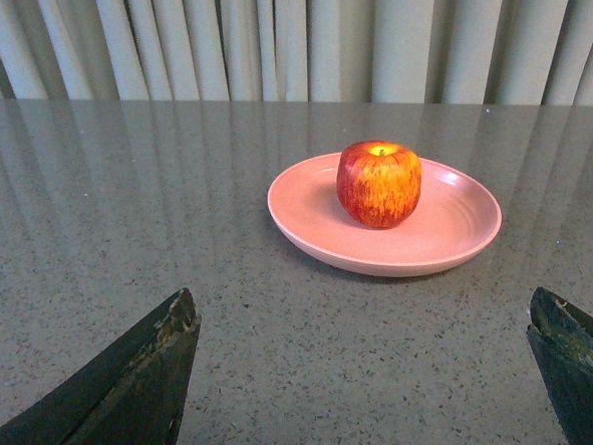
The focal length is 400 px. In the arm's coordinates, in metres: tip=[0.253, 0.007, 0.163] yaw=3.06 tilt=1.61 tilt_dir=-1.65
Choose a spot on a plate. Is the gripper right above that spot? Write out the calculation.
Plate: at (456, 229)
Where the gripper would land: below the picture
Offset right in the picture ≈ 0.110 m
Offset up in the picture ≈ 0.212 m
Picture right, in the arm's axes = (cos(yaw), sin(yaw)) = (cos(3.06), sin(3.06)) = (-0.997, 0.082)
Picture up, in the arm's axes = (-sin(yaw), cos(yaw)) = (-0.082, -0.997)
Move = offset right × picture right + offset up × picture up = 0.110 × (-0.997, 0.082) + 0.212 × (-0.082, -0.997) = (-0.127, -0.202) m
New position = tip + move = (0.253, 0.007) + (-0.127, -0.202) = (0.126, -0.195) m
Length of the move = √((-0.127)² + (-0.202)²) = 0.239 m
Lined up (within 0.02 m)? 0.239 ≥ 0.02, so no
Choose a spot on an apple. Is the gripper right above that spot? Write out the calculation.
Apple: at (378, 184)
Where the gripper would land: below the picture
Offset right in the picture ≈ 0.039 m
Offset up in the picture ≈ 0.203 m
Picture right, in the arm's axes = (cos(yaw), sin(yaw)) = (cos(3.06), sin(3.06)) = (-0.997, 0.082)
Picture up, in the arm's axes = (-sin(yaw), cos(yaw)) = (-0.082, -0.997)
Move = offset right × picture right + offset up × picture up = 0.039 × (-0.997, 0.082) + 0.203 × (-0.082, -0.997) = (-0.056, -0.199) m
New position = tip + move = (0.253, 0.007) + (-0.056, -0.199) = (0.197, -0.192) m
Length of the move = √((-0.056)² + (-0.199)²) = 0.207 m
Lined up (within 0.02 m)? 0.207 ≥ 0.02, so no
